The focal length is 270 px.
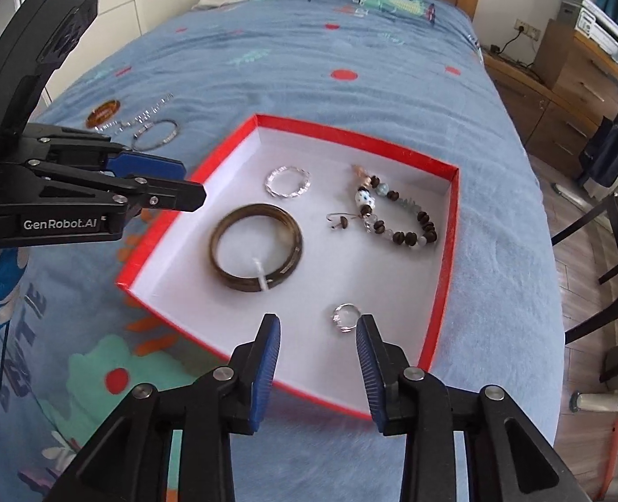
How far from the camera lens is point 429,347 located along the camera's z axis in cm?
13.9

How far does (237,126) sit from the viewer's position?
0.963 feet

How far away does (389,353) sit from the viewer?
8.7 centimetres

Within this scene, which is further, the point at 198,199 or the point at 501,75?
the point at 501,75

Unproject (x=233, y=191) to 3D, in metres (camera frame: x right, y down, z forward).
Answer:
(-0.071, -0.056, 0.245)

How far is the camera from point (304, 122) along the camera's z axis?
23.7cm

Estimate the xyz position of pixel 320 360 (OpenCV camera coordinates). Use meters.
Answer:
(0.007, 0.071, 0.169)

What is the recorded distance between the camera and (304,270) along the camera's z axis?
0.663ft

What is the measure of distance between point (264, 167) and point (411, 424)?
247mm

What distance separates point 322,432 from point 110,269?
0.220 m

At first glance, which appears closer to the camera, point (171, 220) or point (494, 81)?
point (171, 220)

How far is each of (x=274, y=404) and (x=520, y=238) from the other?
0.891 feet

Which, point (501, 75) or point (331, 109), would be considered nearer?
point (331, 109)

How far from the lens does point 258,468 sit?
0.414 feet

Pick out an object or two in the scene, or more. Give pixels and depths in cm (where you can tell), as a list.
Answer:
- twisted silver bangle [287, 182]
- white floor [399, 278]: 19.5 cm
- brown bangle [223, 259]
- small silver ring [346, 317]
- beaded bracelet [400, 224]

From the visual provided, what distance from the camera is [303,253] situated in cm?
20.9

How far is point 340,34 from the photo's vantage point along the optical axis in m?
0.528

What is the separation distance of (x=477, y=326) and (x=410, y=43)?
0.729m
